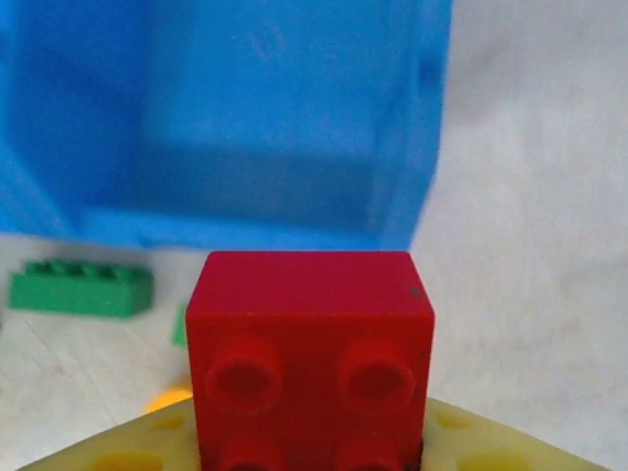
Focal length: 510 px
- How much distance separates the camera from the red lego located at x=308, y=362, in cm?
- 6.2 cm.
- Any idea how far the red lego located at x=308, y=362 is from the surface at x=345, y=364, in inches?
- 0.2 in.
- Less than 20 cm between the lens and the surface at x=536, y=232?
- No.
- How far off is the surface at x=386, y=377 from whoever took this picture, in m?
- 0.062 m.
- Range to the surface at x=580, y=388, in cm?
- 26.2 cm.
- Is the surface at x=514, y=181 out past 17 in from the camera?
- No.
